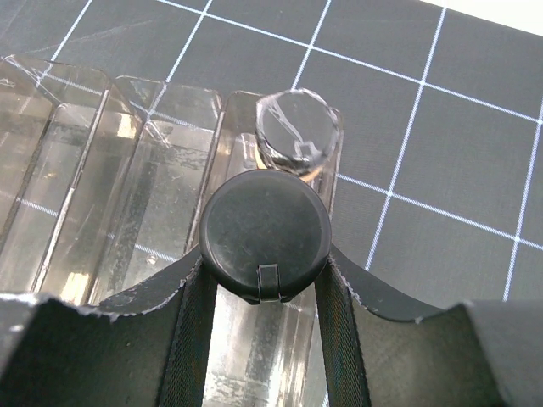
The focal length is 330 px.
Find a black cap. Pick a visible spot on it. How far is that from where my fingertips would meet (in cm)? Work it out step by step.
Where the fingertips would meet: pixel (266, 243), depth: about 14.9 cm
Black cap: pixel (265, 231), depth: about 10.1 cm
Ahead = object depth - fingertip depth = 10.1 - 14.9 = -4.8 cm
Right of the fingertips: about 0.0 cm
Down from the fingertips: about -1.0 cm
Distance = sqrt(ahead^2 + right^2 + down^2) = sqrt((-4.8)^2 + 0.0^2 + (-1.0)^2) = 4.9 cm
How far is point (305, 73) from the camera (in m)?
0.29
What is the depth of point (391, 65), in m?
0.29
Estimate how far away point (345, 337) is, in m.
0.08
